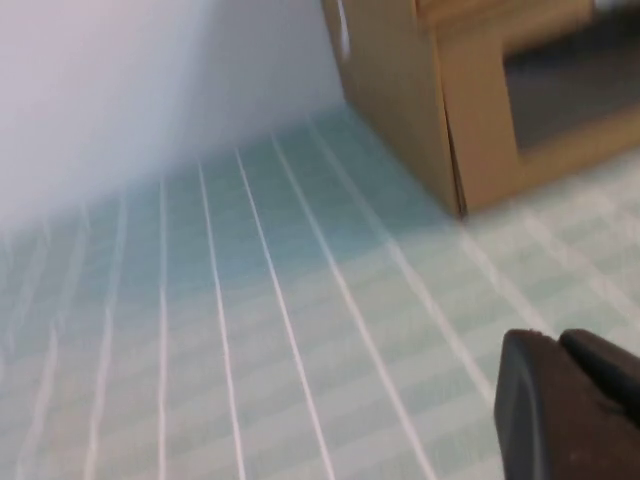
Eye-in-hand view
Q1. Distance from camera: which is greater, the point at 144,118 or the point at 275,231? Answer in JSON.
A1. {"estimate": "point at 144,118"}

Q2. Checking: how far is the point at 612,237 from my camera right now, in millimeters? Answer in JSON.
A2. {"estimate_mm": 385}

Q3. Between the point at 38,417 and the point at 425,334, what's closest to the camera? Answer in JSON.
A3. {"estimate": "point at 425,334"}

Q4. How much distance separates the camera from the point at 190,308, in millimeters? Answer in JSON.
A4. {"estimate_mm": 477}

